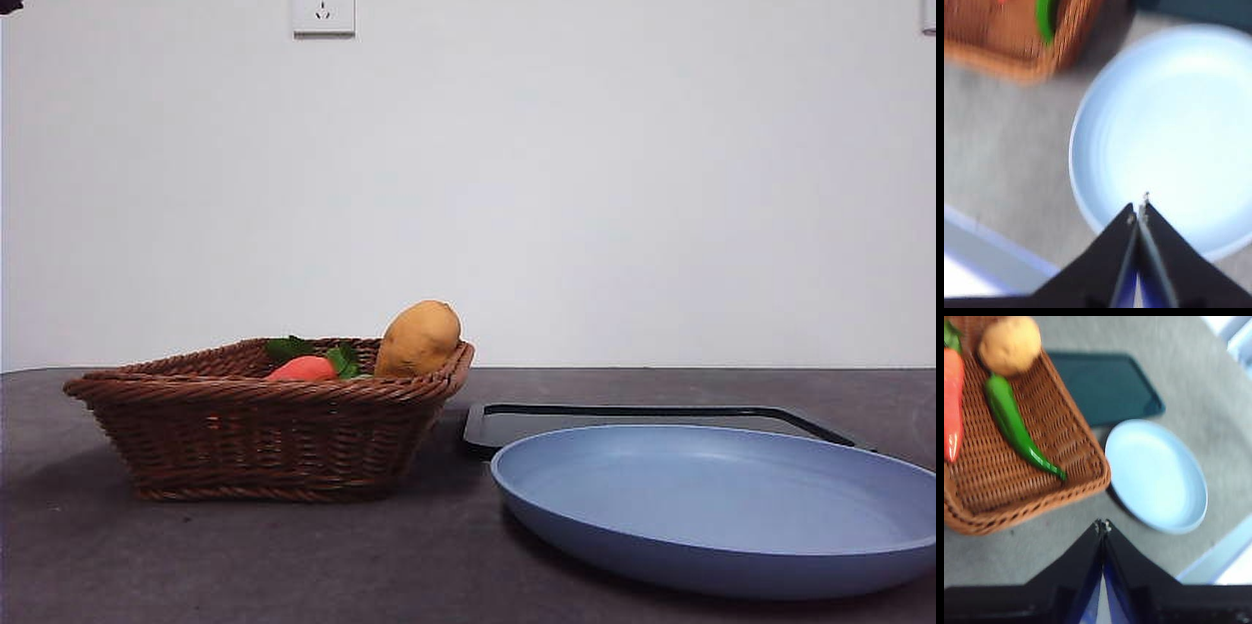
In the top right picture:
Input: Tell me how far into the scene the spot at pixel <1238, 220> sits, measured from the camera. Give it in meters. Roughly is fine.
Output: around 0.32 m
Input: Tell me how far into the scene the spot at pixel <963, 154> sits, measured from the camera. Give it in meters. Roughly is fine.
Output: around 0.48 m
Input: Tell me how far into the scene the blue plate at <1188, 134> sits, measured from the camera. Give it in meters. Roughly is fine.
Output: around 0.36 m
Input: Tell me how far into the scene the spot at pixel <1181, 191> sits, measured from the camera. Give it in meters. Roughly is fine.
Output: around 0.35 m
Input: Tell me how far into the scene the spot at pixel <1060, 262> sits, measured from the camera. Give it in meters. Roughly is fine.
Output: around 0.39 m
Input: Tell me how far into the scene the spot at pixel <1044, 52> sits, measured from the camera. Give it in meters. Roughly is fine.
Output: around 0.45 m
